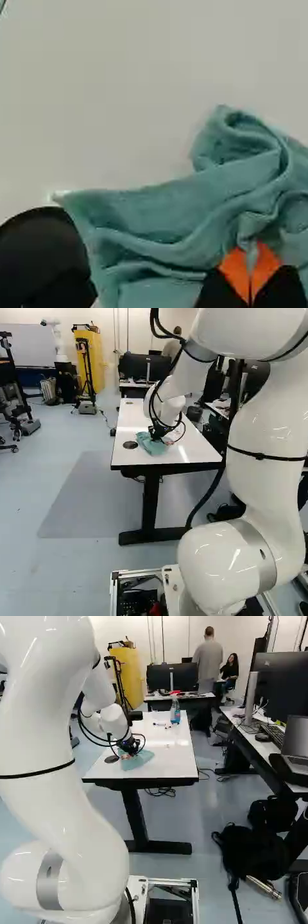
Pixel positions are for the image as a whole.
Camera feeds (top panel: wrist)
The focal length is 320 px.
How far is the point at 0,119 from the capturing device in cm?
29.8

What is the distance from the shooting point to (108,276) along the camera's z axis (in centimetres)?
20.1

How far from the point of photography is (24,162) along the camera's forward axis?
276 mm

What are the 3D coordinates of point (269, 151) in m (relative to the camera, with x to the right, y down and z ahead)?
(0.078, -0.002, 0.211)

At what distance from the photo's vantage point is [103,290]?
19.9cm

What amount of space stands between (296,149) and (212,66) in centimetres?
9.9

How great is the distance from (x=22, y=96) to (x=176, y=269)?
0.19 meters

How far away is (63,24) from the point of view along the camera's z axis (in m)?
0.32

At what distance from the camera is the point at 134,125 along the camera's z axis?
0.865 ft

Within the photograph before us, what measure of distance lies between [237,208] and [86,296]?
0.12 metres

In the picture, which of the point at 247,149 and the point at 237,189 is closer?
the point at 237,189

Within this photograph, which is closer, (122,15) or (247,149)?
(247,149)

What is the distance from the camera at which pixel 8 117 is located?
0.974ft

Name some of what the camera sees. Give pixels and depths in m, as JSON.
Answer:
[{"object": "round black disc", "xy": [34, 273], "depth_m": 0.237}]

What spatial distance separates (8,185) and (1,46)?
0.420ft

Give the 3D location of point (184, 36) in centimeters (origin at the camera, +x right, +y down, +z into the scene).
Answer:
(2.7, -9.6, 28.6)

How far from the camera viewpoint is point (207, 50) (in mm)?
275

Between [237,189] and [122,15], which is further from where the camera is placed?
[122,15]
